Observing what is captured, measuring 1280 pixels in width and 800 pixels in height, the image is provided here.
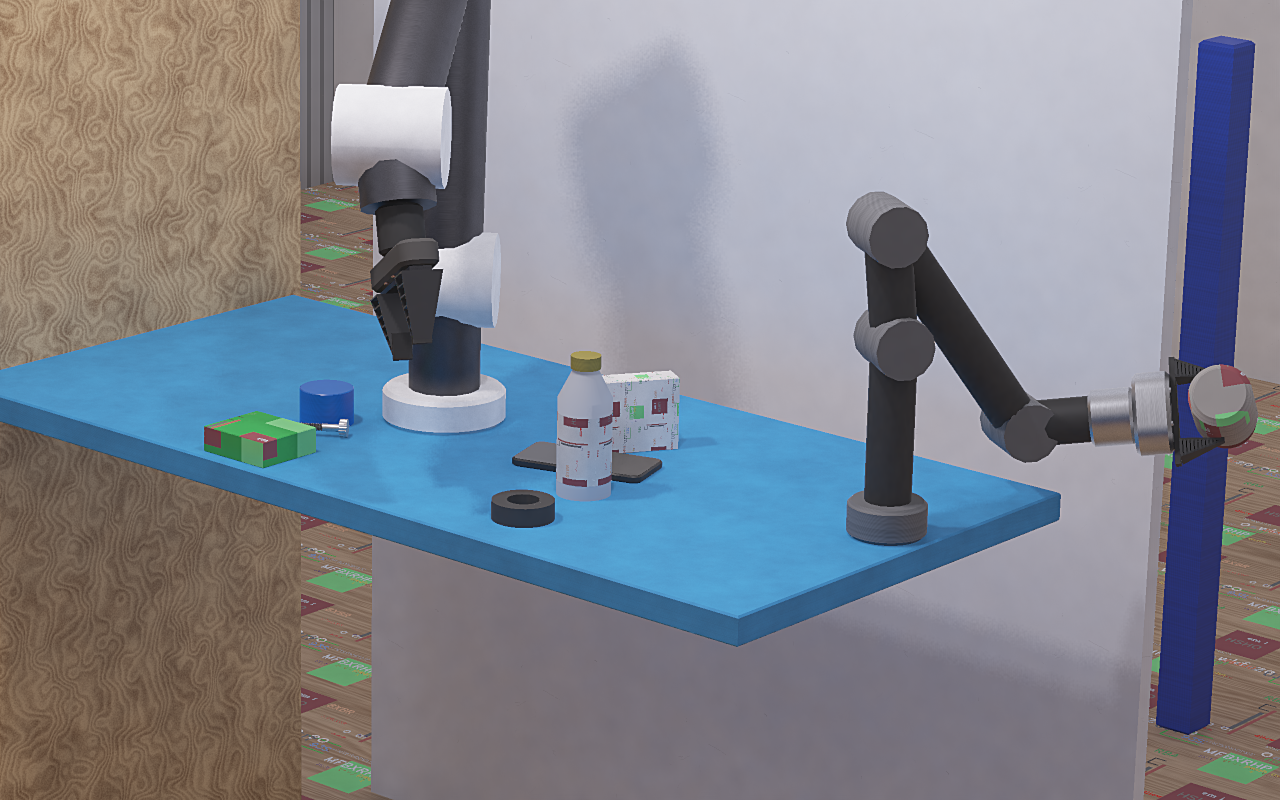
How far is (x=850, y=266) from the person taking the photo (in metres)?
4.28

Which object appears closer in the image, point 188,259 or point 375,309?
point 375,309

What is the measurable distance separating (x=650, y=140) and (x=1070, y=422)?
732mm

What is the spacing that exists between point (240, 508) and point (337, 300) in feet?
8.39

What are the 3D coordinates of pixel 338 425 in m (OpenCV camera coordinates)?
(-0.308, 0.026, 4.086)

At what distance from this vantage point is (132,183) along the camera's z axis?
4.39 meters

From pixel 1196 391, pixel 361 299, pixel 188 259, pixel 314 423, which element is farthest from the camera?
pixel 361 299

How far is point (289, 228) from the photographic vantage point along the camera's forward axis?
15.089 ft

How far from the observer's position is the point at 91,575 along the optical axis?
4.47 m

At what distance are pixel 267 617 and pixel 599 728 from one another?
0.41m

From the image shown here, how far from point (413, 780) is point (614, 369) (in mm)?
661

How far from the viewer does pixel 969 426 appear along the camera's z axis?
4.22 m

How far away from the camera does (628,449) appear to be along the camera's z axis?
4059 millimetres

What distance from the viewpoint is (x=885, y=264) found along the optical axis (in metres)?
3.71

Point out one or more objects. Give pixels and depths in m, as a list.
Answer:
- cylinder (326,402): 4.104 m
- bottle (584,432): 3.885 m

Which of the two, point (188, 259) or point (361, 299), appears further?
point (361, 299)

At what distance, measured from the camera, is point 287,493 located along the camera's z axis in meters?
3.95

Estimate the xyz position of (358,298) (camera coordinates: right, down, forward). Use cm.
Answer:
(-50.6, -18.2, 718.3)
